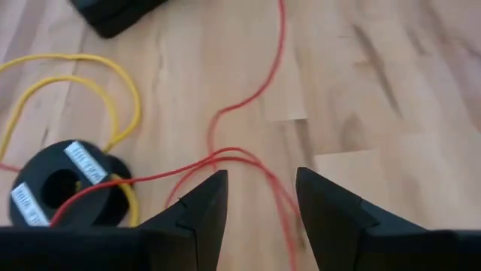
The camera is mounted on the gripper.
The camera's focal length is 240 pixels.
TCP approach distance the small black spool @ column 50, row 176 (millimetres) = 45
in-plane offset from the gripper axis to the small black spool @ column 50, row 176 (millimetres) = left by 138, down by 24
